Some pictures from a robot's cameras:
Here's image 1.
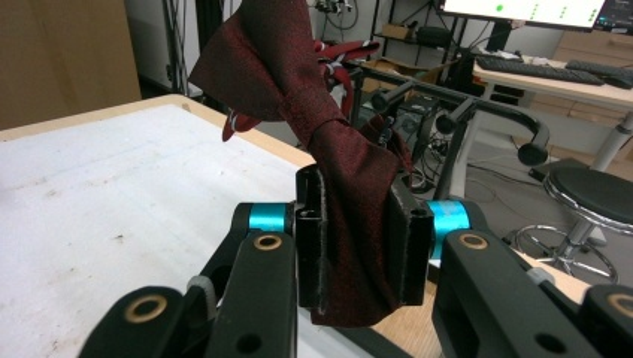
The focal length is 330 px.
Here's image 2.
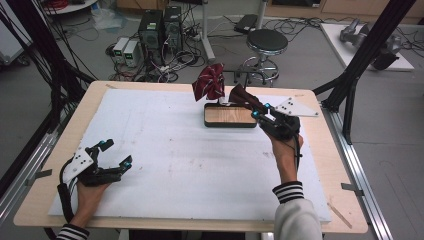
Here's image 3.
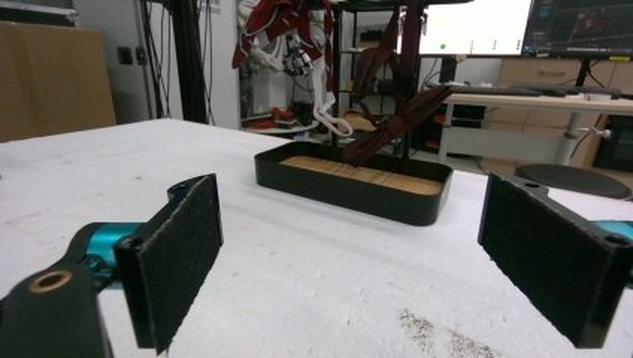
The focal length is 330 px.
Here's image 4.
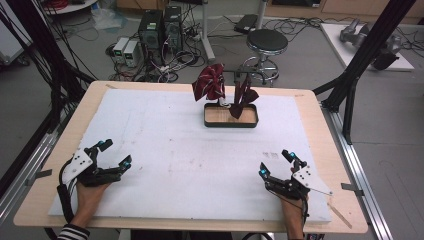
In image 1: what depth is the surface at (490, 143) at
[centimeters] 226.2
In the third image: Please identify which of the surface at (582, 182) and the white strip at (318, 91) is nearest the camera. white strip at (318, 91)
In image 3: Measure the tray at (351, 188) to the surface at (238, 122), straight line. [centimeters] 265.7
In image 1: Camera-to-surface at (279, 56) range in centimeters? 10.1
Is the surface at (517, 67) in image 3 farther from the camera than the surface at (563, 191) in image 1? Yes
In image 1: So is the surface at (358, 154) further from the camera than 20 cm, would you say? No
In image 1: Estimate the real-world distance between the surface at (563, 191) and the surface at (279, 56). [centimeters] 115.3
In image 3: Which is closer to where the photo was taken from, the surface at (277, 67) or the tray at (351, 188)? tray at (351, 188)
